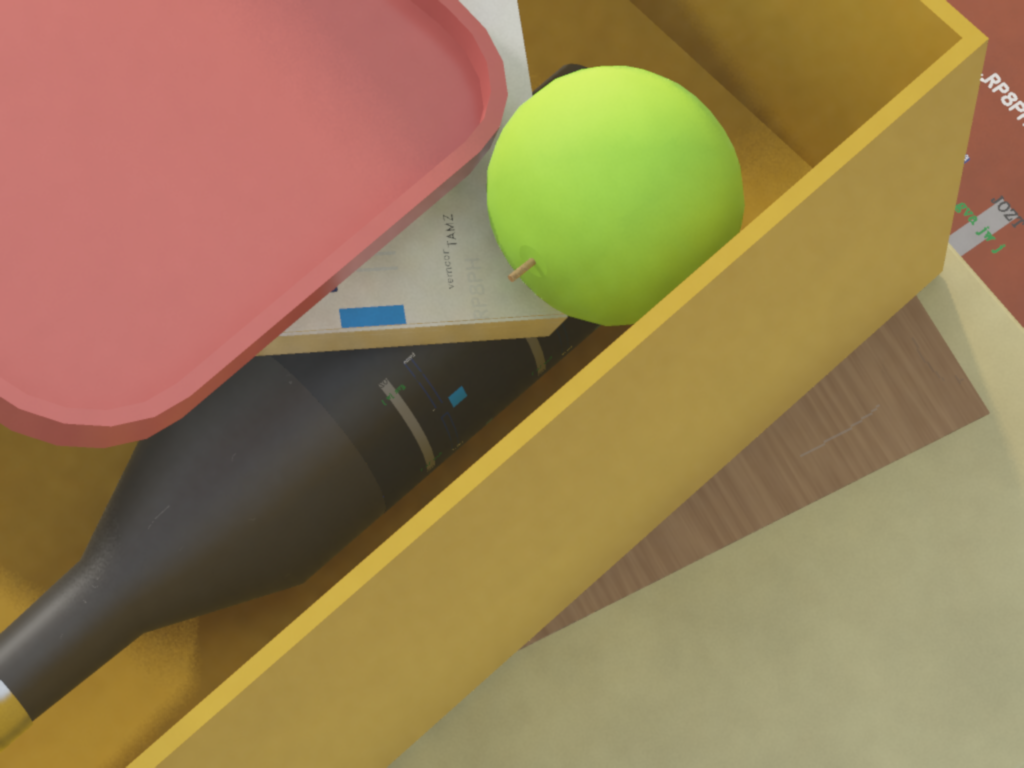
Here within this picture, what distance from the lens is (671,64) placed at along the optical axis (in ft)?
4.470

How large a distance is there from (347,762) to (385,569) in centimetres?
13.3

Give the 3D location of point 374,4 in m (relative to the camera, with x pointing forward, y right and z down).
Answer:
(1.242, -0.045, -0.124)

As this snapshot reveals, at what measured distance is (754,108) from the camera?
1349mm

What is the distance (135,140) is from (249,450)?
0.111 meters

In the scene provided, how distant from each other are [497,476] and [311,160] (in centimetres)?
13.4

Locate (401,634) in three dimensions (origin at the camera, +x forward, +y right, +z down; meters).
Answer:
(1.170, -0.034, 0.077)

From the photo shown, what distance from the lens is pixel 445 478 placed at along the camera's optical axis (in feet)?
4.267

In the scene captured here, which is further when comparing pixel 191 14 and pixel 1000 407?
pixel 1000 407

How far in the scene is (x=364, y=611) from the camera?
112.6 cm

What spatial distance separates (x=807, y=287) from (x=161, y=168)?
21.2 cm

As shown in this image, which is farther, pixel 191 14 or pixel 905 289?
pixel 905 289

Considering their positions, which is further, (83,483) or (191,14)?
(83,483)

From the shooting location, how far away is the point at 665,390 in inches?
46.85

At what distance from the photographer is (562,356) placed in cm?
128.3

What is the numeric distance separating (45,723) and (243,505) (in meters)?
0.111

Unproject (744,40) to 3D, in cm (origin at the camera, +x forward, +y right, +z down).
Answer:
(131.4, 8.1, -11.9)

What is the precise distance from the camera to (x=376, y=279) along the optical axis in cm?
121.7

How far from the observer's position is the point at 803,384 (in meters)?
1.303

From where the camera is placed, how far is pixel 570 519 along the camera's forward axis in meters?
1.214

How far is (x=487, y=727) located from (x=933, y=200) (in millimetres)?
230
